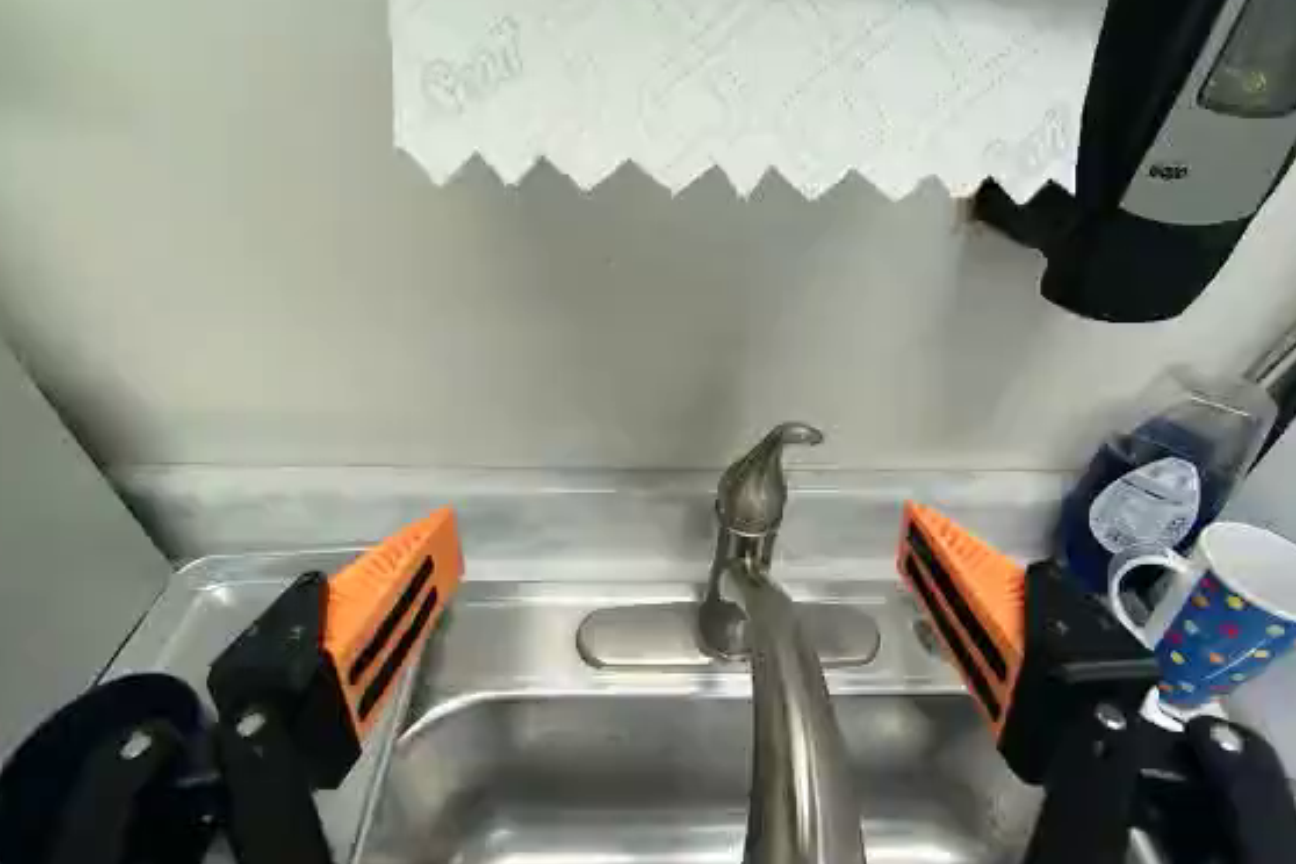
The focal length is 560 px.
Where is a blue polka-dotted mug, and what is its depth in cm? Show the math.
Location: (1248, 595)
Opposite edges: (1196, 543), (1264, 667)
Apparent size = √((1264 − 1196)² + (667 − 543)²) = 141 px
True size ≈ 9.7 cm
Distance = focal length × true size / apparent size = 560 × 9.7 / 141 = 38.5 cm
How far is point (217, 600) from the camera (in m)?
0.492
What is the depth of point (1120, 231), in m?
0.288
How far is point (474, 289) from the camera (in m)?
0.402
